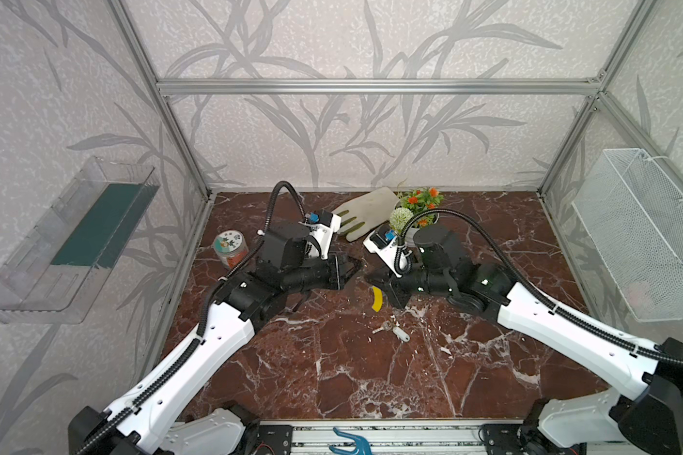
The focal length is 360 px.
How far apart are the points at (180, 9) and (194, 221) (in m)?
0.65
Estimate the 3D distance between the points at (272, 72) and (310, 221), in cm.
52.2
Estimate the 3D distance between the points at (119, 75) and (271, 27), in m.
0.38
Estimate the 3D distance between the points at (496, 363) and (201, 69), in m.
1.07
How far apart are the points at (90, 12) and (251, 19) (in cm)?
33.1
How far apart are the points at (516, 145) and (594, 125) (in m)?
0.21
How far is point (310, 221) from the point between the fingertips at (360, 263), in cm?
14.4
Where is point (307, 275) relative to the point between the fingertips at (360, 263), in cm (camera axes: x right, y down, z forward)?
-9.1, 0.7, -11.5
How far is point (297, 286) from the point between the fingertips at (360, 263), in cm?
16.7
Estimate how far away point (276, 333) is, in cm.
91.4
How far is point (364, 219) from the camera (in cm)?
115.2
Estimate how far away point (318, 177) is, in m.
1.25
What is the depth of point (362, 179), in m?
1.26
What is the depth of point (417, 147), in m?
1.16
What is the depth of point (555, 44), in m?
0.91
